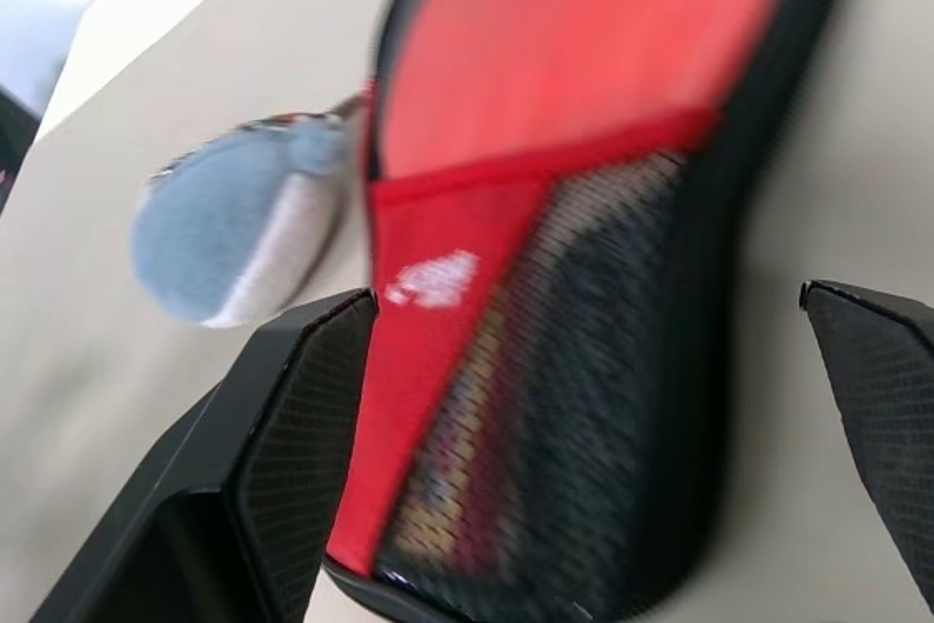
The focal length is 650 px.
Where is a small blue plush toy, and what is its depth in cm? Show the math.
Location: (237, 220)
Edges: (132, 248), (340, 202)
Span in pixels = √((340 − 132)² + (248 − 202)²) = 213 px
True span ≈ 8.2 cm
Depth = focal length × true span ÷ span in pixels = 650 × 8.2 ÷ 213 = 25.0 cm
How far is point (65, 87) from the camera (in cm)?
70.9
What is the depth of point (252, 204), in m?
0.245
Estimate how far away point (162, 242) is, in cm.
24.8
